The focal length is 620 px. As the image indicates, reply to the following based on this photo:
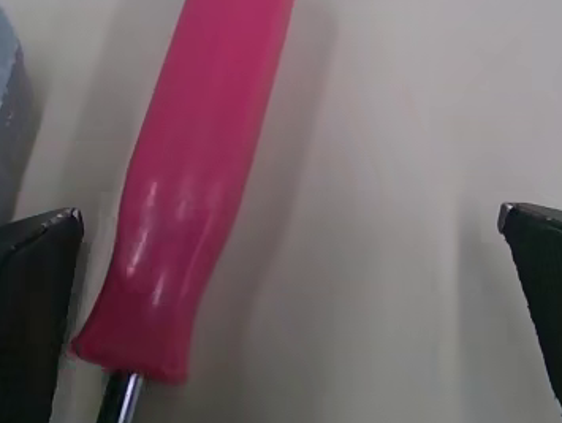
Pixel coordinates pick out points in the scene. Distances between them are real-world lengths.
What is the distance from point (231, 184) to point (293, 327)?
2.8 cm

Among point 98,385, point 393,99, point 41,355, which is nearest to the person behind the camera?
point 41,355

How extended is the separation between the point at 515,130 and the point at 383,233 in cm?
3.5

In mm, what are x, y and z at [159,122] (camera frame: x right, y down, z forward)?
(-21, -15, 104)

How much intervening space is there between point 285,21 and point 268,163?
2.8cm

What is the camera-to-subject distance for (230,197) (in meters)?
0.103

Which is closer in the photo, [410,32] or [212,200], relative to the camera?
[212,200]

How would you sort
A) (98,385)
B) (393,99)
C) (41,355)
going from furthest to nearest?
(393,99), (98,385), (41,355)

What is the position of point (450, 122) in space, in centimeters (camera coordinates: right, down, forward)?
(3.4, -1.8, 12.7)

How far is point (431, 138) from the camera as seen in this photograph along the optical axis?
126 millimetres

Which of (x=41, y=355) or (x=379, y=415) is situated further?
(x=379, y=415)

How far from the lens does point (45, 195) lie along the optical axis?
11.7 centimetres

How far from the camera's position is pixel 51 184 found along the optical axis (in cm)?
11.8

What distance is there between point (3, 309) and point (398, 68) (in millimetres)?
94

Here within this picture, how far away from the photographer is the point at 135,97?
125 mm

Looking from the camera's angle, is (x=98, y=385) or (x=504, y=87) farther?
(x=504, y=87)

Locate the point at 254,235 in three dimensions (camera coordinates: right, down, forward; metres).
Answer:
(-0.005, 0.004, 0.117)

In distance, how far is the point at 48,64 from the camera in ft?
0.414

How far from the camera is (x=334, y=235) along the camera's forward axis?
119 mm

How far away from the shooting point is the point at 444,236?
0.119 metres

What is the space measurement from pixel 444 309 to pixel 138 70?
76 mm

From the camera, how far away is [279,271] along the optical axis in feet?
0.377

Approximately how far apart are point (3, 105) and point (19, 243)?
3.8cm
